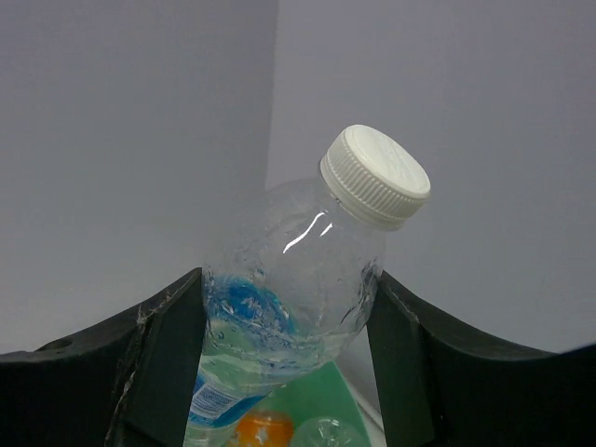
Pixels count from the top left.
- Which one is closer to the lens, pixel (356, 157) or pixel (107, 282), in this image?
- Pixel (356, 157)
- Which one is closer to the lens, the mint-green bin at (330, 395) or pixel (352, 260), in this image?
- Pixel (352, 260)
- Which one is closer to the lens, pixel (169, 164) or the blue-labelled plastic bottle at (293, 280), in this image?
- The blue-labelled plastic bottle at (293, 280)
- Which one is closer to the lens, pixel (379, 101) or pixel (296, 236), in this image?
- Pixel (296, 236)
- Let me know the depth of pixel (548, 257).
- 12.7 inches
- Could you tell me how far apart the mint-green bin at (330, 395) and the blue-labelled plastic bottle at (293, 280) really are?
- 11.1 inches
